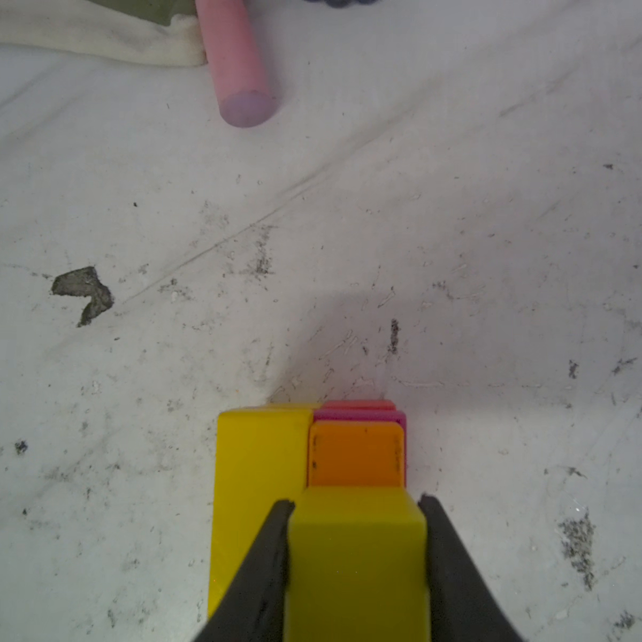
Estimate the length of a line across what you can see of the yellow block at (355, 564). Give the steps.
Physical size: about 2.8 cm
Edge pixels: (289, 564), (425, 564)
Size in pixels = 425 - 289 = 136 px
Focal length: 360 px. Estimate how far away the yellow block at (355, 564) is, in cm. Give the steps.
Depth = focal length * physical size / size in pixels = 360 * 2.8 / 136 = 7.4 cm
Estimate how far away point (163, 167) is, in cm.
18.6
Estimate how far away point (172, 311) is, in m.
0.18
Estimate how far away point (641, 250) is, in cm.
17.5
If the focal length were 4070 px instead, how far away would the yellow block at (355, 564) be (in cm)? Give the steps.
Depth = focal length * physical size / size in pixels = 4070 * 2.8 / 136 = 83.8 cm
